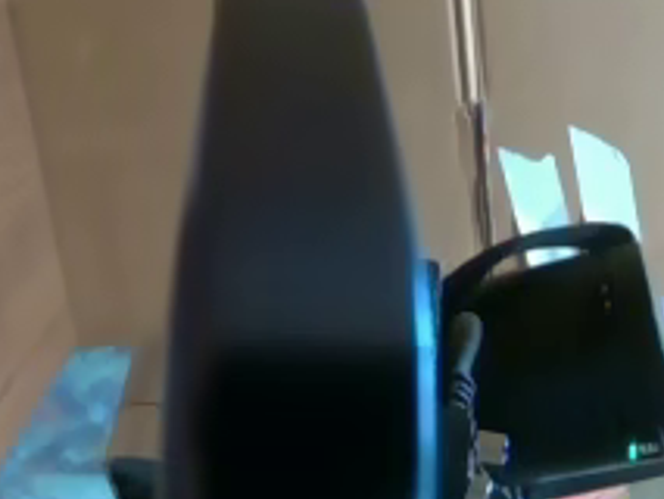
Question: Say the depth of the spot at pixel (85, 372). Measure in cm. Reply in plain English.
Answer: The spot at pixel (85, 372) has a depth from the camera of 110cm.

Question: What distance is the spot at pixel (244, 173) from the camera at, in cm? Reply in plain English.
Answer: In camera coordinates, the spot at pixel (244, 173) has a depth of 6cm.

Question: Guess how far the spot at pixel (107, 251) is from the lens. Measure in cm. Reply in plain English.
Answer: From the viewpoint of this photo, the spot at pixel (107, 251) is 106cm away.

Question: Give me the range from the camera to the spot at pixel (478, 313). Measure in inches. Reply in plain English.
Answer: Looking through the camera, the spot at pixel (478, 313) is about 11in away.

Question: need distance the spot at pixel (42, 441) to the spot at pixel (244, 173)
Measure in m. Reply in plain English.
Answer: In the real scene, the spot at pixel (42, 441) and the spot at pixel (244, 173) are separated by 1.07m, point to point.

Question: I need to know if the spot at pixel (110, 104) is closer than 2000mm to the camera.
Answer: yes

